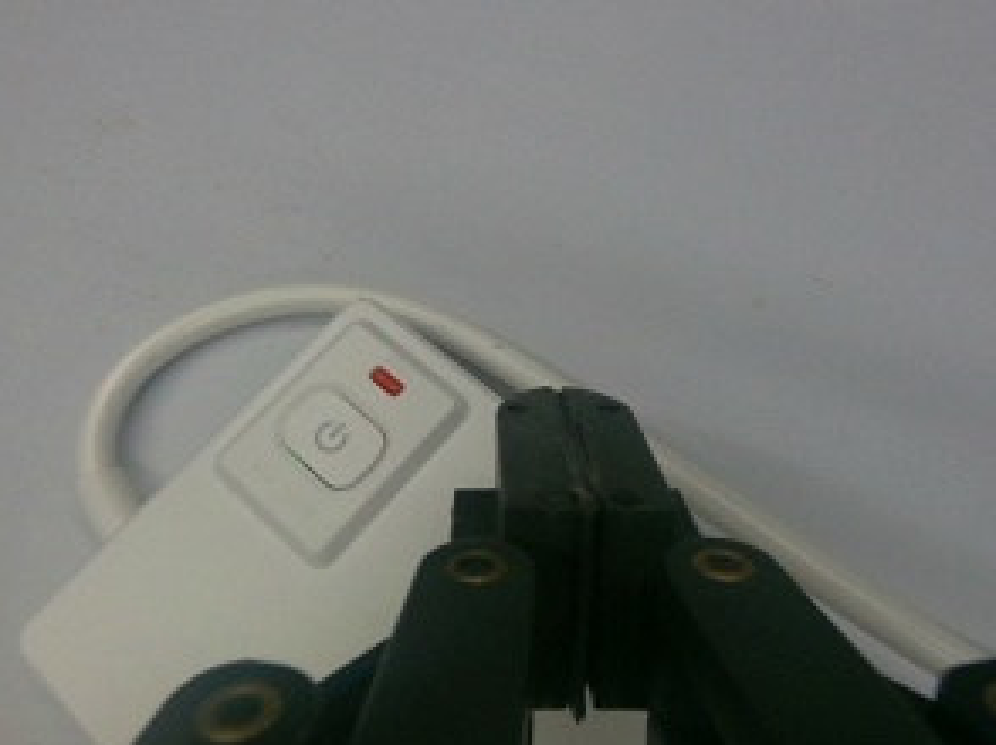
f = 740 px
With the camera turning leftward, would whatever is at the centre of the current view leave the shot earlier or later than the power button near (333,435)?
earlier
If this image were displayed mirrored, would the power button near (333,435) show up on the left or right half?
right
